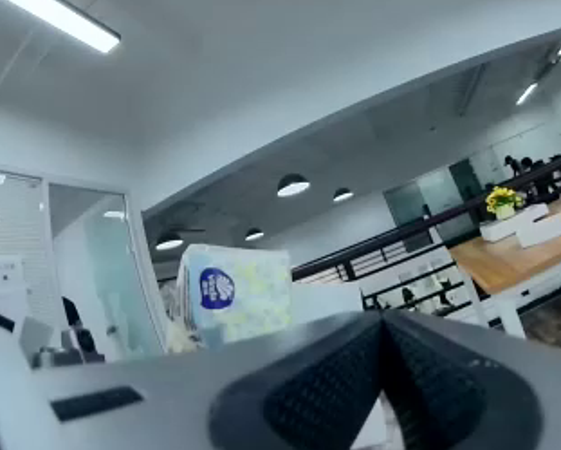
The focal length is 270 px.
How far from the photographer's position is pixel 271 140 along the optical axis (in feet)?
8.087

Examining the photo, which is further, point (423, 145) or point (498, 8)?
point (423, 145)

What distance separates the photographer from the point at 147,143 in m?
3.271

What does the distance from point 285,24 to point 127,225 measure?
2.688m

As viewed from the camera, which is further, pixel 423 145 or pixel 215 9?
pixel 423 145

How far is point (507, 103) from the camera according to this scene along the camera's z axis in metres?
5.004

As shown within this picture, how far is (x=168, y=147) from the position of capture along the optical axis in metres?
3.090

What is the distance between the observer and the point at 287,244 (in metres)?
8.080

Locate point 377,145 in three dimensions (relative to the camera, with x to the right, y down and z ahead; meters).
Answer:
(2.546, -2.127, 6.786)

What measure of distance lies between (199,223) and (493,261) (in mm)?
6829

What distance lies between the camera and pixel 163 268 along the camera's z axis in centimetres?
713.9

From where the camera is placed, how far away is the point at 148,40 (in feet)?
9.095

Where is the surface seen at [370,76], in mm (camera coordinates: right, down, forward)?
(715, -1276, 2037)

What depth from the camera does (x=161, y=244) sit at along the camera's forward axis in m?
5.429

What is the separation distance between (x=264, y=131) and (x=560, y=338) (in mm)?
2787

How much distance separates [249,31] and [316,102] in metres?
1.247

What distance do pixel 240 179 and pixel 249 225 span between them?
5.977 ft

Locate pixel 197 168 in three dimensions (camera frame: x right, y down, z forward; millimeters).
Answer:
(-859, -545, 2868)

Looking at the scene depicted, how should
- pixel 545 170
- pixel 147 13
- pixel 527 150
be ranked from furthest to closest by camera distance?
pixel 527 150 > pixel 147 13 > pixel 545 170

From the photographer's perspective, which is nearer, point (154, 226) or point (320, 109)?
point (320, 109)

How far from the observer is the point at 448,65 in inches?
67.83

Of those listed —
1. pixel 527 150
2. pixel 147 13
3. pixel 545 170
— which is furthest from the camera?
pixel 527 150

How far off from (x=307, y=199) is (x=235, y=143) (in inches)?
205.78
